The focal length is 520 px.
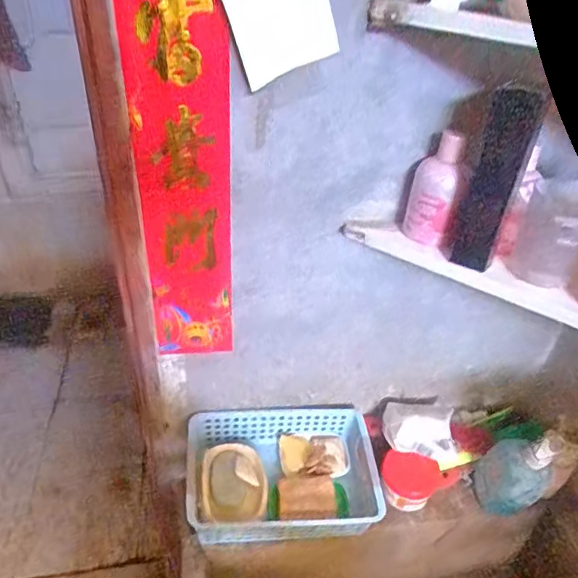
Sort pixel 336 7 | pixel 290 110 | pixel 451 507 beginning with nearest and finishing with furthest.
pixel 336 7 → pixel 290 110 → pixel 451 507

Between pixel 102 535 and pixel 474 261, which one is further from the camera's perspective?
pixel 102 535

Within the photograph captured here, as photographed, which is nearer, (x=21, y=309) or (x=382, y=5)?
(x=382, y=5)

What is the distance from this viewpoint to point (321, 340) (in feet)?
2.435

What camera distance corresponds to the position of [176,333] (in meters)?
0.685

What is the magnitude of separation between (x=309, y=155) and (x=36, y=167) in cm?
165.0

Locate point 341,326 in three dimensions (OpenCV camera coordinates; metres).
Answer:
(0.074, 0.053, 0.730)

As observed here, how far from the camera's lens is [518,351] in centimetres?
81.1

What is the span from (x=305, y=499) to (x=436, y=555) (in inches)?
10.13

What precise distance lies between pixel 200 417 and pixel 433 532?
39.0 centimetres

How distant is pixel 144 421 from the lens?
2.658 ft

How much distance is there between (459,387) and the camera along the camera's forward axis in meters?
0.851

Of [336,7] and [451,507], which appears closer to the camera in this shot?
[336,7]

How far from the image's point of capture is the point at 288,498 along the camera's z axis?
728 mm

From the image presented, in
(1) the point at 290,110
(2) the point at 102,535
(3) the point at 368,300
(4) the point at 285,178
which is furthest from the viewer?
(2) the point at 102,535

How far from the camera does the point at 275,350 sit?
2.432ft

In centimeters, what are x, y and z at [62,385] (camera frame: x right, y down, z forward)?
(-74.8, 32.0, 171.5)

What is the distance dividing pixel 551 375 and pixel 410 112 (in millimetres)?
517

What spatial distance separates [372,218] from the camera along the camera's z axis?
62.7 cm

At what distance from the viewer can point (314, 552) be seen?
29.42 inches

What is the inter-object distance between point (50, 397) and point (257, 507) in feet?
4.110

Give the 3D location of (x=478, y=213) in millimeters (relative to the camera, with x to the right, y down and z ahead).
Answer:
(194, -78, 531)

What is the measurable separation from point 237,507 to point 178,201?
41.7cm
